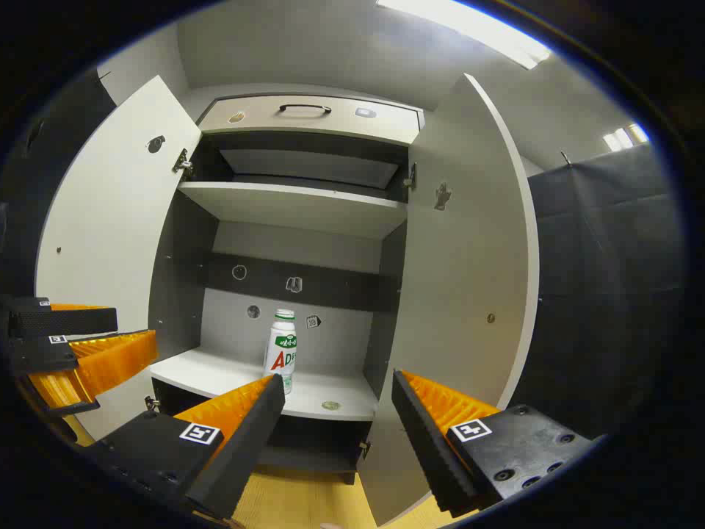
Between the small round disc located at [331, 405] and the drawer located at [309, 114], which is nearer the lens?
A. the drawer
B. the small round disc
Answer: B. the small round disc
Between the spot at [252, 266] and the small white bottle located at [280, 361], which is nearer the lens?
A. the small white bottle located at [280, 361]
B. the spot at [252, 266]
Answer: A. the small white bottle located at [280, 361]
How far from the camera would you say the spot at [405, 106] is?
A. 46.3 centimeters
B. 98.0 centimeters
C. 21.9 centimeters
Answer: A. 46.3 centimeters
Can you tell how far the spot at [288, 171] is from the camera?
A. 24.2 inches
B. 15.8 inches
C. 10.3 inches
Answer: A. 24.2 inches
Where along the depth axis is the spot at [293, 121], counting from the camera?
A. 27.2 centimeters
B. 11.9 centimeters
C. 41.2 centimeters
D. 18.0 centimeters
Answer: C. 41.2 centimeters
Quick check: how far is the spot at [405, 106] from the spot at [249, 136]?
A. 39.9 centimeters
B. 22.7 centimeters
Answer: A. 39.9 centimeters
